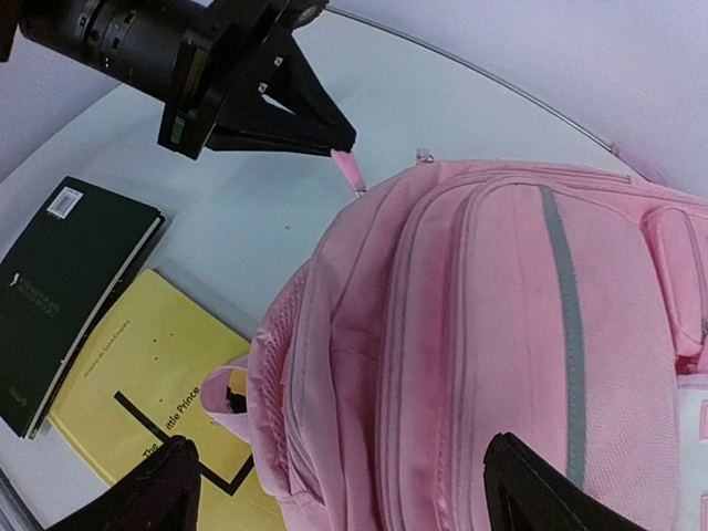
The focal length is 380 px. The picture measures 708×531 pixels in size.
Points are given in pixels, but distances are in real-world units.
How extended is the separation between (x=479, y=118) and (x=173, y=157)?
35.3 centimetres

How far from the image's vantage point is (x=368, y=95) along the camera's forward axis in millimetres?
422

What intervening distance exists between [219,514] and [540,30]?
63.3 cm

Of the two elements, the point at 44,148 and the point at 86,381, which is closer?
the point at 86,381

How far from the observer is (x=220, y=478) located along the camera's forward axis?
210 mm

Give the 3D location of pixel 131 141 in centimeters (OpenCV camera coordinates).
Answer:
(-23.9, -13.9, 36.3)

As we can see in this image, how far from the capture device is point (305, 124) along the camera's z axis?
192 millimetres

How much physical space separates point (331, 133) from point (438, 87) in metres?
0.315

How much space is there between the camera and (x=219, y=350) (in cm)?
25.4

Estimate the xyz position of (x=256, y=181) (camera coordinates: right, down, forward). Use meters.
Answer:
(-0.084, -0.079, 0.344)

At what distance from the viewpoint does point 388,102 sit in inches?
16.51

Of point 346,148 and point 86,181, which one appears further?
point 86,181

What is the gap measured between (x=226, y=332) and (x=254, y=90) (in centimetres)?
16.8

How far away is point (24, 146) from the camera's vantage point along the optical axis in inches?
13.82

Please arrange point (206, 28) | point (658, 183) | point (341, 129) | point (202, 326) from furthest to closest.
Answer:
1. point (658, 183)
2. point (202, 326)
3. point (341, 129)
4. point (206, 28)

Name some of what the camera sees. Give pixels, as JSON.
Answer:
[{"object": "grey strip", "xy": [568, 310]}]

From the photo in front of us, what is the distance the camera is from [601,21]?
0.344m

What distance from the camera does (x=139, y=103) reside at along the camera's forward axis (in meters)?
0.395
